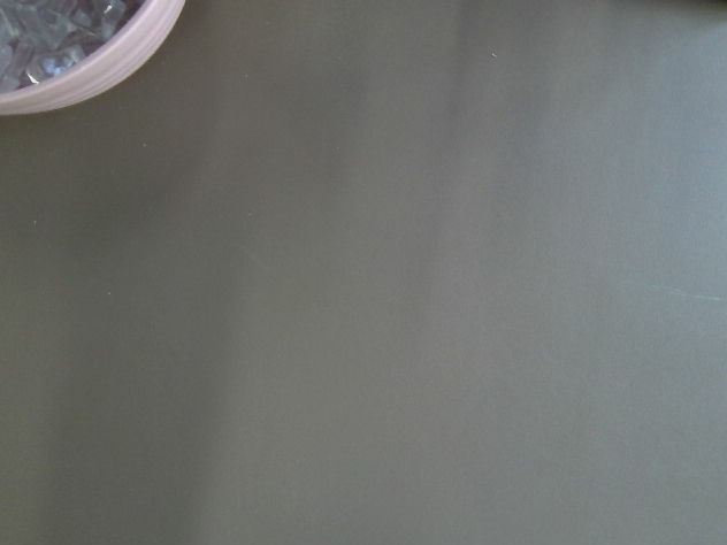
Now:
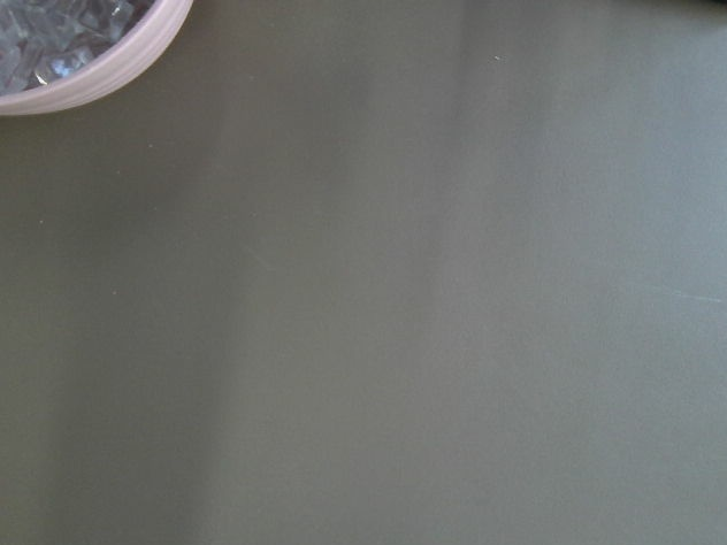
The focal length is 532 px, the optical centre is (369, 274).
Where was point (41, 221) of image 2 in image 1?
[35, 222]
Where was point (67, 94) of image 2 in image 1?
[58, 94]
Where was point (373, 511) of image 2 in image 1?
[371, 512]
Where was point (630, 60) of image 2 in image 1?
[629, 57]
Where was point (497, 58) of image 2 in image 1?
[494, 55]
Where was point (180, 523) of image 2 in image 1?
[176, 526]
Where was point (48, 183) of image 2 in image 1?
[41, 183]
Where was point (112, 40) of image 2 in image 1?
[103, 39]
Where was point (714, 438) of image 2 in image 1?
[714, 438]
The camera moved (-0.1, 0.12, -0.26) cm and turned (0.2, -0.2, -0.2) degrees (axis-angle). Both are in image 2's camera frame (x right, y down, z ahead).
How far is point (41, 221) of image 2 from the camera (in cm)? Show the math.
Same point in image 1: (35, 222)
Lens distortion: small
Without the rotation = (35, 222) rotated by (-0.2, 0.2, 0.2) degrees = (38, 223)
Disparity in x = 38 - 41 = -3 px, too small to triangulate
Estimated depth ≈ 30.2 cm
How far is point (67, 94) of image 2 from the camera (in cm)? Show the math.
Same point in image 1: (58, 94)
Lens distortion: small
Without the rotation = (58, 94) rotated by (-0.2, 0.2, 0.2) degrees = (61, 95)
Disparity in x = 61 - 67 = -6 px, too small to triangulate
Estimated depth ≈ 22.3 cm
